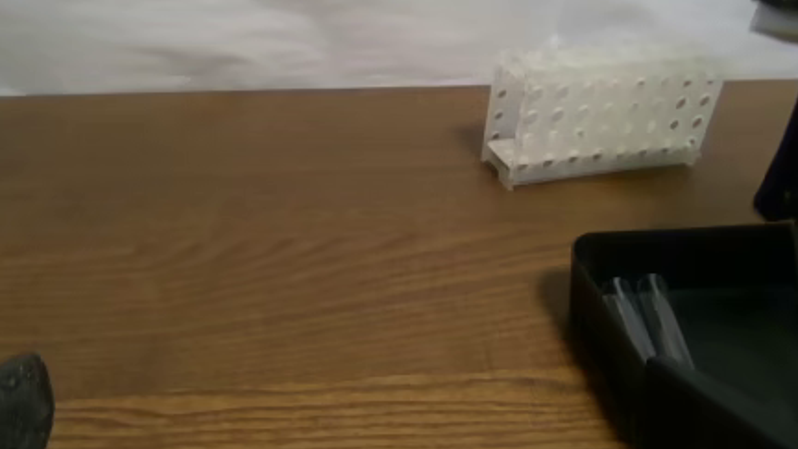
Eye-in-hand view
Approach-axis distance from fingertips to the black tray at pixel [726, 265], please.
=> 0.243m
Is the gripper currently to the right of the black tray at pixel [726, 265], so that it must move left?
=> no
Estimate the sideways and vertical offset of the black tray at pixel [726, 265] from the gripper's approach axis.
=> 0.222m to the right / 0.139m down
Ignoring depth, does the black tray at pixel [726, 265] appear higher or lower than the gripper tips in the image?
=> higher
